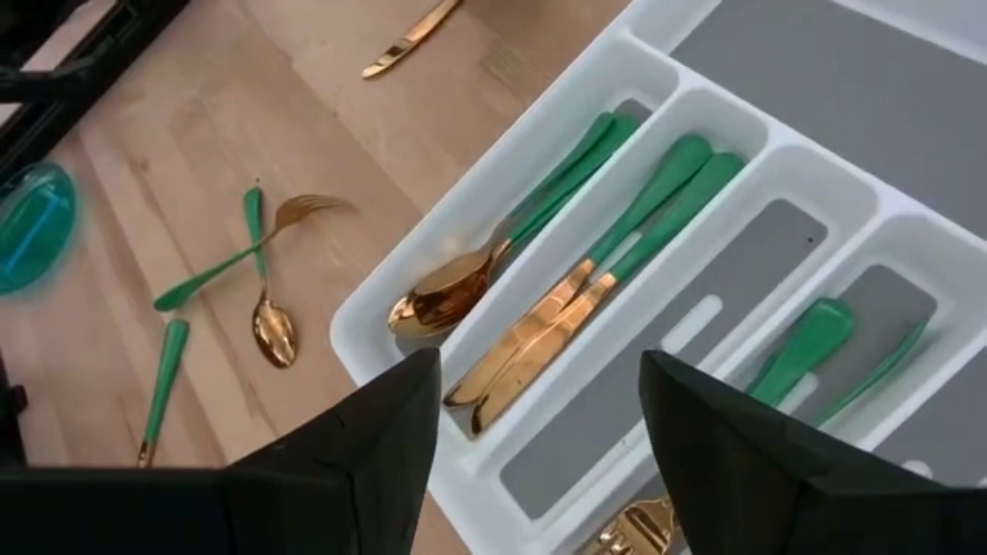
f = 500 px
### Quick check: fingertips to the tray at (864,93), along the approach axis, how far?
20.7cm

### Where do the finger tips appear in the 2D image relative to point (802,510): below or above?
Above

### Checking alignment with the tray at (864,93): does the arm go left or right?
Right

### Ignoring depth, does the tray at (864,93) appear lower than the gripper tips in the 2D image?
No

